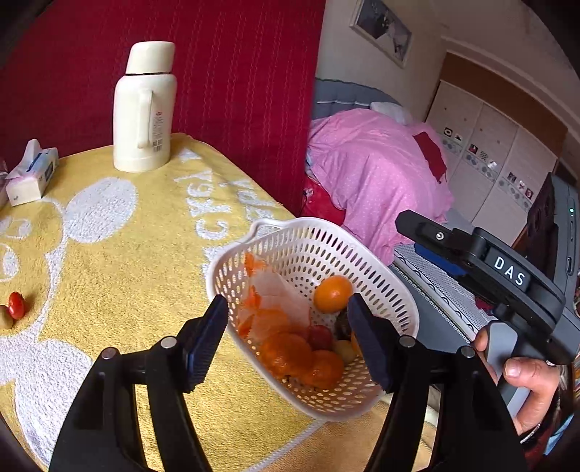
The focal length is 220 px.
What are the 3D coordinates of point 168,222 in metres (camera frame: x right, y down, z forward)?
(-0.161, -0.023, 0.271)

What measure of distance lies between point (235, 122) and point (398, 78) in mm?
2215

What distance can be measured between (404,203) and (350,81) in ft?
4.070

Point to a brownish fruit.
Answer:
[4,317]

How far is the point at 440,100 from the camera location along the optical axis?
247.6cm

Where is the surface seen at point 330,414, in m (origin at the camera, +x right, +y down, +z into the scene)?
(0.026, 0.108, 0.105)

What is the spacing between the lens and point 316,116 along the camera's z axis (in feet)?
4.436

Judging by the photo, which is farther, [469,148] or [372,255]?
[469,148]

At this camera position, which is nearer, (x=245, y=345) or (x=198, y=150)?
(x=245, y=345)

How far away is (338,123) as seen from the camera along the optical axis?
1326 millimetres

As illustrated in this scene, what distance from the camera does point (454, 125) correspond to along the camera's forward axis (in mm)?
2432

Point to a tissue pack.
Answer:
(30, 178)

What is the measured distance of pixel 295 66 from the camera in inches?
35.77

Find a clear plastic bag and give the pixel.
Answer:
(275, 294)

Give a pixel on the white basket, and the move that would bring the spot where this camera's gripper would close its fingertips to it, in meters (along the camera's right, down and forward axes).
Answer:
[366, 272], offset (0.088, 0.002, 0.106)

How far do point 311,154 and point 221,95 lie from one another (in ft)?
2.253

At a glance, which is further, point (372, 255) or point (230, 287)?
point (372, 255)

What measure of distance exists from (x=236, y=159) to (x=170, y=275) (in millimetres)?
872

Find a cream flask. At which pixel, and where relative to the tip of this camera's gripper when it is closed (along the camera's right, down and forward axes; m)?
[144,108], offset (-0.218, -0.235, 0.115)

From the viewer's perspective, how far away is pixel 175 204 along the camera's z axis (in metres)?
0.299

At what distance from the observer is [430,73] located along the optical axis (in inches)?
85.68

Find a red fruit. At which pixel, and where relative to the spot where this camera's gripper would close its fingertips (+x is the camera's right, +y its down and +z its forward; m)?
(319, 336), offset (0.030, 0.056, 0.063)

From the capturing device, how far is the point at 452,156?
261.7 cm
